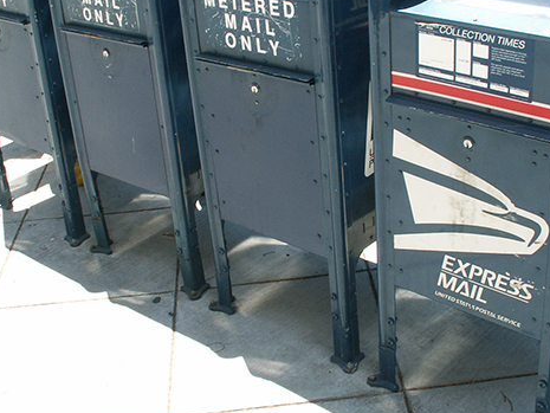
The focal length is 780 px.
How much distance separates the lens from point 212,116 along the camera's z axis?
12.0 feet

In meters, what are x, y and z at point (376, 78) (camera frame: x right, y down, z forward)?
(0.38, -0.48, 2.92)

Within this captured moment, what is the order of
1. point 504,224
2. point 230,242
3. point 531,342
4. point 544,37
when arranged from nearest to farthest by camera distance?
point 544,37 < point 504,224 < point 531,342 < point 230,242

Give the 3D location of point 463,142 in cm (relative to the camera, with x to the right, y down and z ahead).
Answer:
(68, -23, 279)

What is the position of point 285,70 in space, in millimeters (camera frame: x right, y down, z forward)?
(44, -571, 3258)

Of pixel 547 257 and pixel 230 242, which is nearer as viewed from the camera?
pixel 547 257

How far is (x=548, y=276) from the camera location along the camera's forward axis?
2817 mm

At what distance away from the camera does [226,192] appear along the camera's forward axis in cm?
385

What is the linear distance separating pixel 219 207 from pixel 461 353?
137cm

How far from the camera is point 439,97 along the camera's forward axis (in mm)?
2787

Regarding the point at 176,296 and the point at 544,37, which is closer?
the point at 544,37

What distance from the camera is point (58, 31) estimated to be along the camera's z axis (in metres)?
4.15

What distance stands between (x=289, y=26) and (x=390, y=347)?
1.45 meters

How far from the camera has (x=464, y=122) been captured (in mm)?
2753

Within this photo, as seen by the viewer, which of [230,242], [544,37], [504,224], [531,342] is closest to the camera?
[544,37]

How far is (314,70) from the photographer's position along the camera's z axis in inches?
124

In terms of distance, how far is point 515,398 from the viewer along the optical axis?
342 cm

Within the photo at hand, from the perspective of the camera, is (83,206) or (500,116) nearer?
(500,116)

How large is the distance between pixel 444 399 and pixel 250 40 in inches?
69.8

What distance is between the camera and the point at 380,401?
348 cm

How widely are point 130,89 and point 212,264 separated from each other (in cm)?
117

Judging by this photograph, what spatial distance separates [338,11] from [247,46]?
0.50 metres

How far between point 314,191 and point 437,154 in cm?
73
